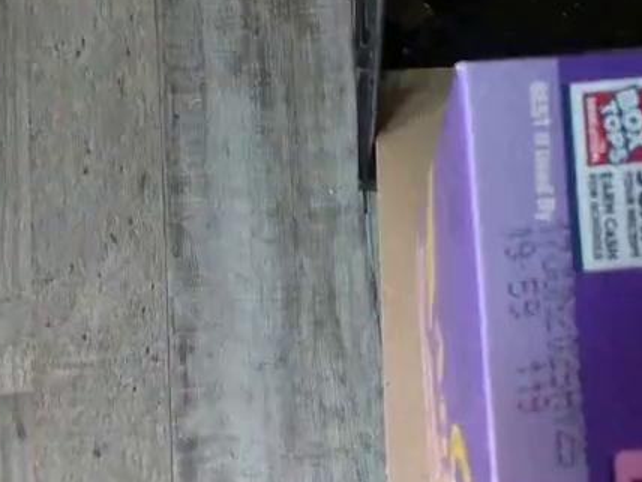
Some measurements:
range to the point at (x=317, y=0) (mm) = 405
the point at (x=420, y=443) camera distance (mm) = 311
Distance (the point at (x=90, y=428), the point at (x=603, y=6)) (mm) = 261
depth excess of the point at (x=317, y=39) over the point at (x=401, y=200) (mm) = 83
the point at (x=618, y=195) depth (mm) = 116
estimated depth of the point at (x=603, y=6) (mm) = 278
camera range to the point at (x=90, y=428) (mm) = 385
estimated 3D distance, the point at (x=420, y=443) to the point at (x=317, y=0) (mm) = 203
